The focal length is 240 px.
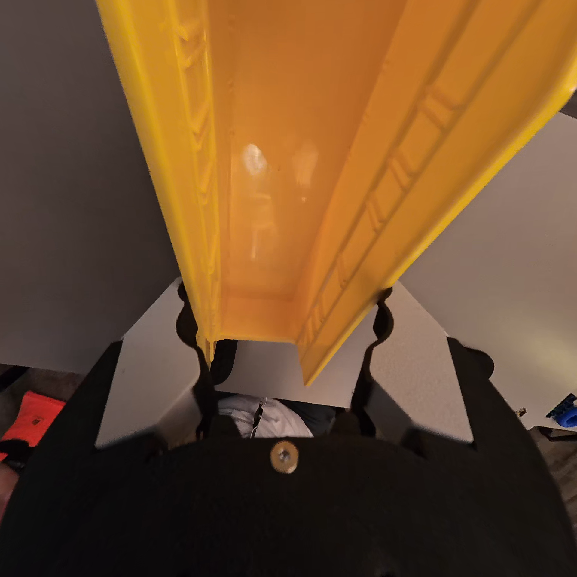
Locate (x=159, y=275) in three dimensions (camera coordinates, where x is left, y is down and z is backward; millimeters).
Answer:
(198, -20, -371)

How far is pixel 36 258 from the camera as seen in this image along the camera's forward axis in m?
0.347

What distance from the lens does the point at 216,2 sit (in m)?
0.106

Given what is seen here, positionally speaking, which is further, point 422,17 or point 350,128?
point 350,128

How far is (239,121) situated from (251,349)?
0.365 meters

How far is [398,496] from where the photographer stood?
45 millimetres

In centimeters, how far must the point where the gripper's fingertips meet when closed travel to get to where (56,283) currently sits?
41.0

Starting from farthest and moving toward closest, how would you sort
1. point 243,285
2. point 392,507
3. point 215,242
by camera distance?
point 243,285
point 215,242
point 392,507

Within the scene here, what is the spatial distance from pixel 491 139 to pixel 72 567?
13.4 cm

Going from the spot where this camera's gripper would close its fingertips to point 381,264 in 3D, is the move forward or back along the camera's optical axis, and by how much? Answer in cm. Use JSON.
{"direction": "back", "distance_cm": 3.2}

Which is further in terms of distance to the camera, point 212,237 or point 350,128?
point 350,128

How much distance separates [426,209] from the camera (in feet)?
0.315

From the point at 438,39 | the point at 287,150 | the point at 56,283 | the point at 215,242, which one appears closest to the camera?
the point at 438,39

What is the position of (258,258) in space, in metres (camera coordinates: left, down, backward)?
(0.030, -0.029, -0.239)

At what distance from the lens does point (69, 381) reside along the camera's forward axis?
1370 millimetres

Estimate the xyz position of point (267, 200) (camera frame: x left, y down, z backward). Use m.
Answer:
(0.018, -0.073, -0.202)

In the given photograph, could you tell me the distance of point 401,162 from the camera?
0.114 m

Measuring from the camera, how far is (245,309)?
26.7 centimetres

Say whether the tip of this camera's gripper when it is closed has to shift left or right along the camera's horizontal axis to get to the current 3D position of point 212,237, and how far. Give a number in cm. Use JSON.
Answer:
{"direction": "left", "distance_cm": 4.3}

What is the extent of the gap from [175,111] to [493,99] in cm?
10.0

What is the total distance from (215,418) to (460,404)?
0.064 metres

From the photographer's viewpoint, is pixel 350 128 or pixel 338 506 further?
pixel 350 128

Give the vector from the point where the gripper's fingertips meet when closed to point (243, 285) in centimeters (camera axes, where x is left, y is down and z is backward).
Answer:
(4.6, 0.9, -10.5)

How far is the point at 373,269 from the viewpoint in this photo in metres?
0.128

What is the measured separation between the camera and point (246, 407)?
659mm

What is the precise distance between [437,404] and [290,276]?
0.202 metres

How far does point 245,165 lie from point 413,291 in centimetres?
34.6
